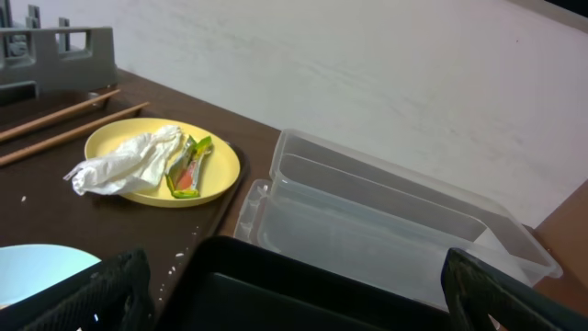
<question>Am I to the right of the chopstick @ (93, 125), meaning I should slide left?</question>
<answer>Yes.</answer>
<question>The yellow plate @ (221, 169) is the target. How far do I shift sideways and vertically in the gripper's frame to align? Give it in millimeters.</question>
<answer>Move the gripper 98 millimeters left and 107 millimeters down.</answer>
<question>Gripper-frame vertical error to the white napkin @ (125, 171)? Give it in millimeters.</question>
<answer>In the gripper frame, the vertical correction needed to align with the white napkin @ (125, 171) is 71 millimeters down.</answer>
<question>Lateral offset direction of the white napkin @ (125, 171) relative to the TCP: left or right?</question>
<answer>Left.</answer>
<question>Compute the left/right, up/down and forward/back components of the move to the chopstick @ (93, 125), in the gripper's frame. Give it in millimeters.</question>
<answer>The fingertips will meet the chopstick @ (93, 125) after a gripper-frame move of 267 millimeters left, 46 millimeters down and 308 millimeters forward.</answer>
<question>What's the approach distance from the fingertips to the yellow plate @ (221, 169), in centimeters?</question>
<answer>It's 30.0 centimeters.</answer>
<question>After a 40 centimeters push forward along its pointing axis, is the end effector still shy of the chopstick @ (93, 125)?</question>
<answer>No.</answer>
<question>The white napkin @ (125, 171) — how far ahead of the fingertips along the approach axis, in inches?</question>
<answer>Roughly 8.6 inches.</answer>
